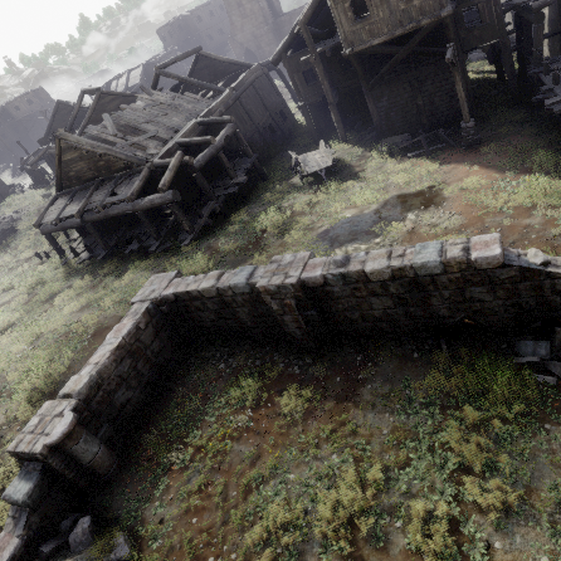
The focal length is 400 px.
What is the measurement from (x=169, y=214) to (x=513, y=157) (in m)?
17.8

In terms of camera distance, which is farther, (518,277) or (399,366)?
(399,366)

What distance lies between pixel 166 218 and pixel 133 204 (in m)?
3.02

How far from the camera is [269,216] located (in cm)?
1838

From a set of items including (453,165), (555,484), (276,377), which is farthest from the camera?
(453,165)

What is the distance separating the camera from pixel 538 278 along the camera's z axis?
809 cm

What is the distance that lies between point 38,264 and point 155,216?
9.54 metres

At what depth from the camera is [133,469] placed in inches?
430

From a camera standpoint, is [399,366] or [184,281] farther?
[184,281]

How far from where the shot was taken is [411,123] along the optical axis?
21644 millimetres

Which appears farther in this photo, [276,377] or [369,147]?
[369,147]

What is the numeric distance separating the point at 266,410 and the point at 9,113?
92.1 meters

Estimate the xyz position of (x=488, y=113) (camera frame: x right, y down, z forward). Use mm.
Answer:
(11083, -8876, 19685)

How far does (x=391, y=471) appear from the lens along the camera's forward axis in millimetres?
8276

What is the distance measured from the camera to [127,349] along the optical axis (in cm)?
1222

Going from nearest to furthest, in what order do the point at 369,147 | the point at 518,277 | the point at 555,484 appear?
the point at 555,484
the point at 518,277
the point at 369,147

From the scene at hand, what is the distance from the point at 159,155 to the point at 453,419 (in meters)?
19.3

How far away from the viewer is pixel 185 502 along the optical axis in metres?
9.65

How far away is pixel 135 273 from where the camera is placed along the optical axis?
1987 centimetres

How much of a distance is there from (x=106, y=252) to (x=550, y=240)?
21.7 m

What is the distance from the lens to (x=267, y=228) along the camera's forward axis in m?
18.3

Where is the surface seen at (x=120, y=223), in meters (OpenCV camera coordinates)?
(-9.82, -3.69, 25.47)

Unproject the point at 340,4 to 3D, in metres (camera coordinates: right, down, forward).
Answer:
(2.72, -12.66, 16.86)
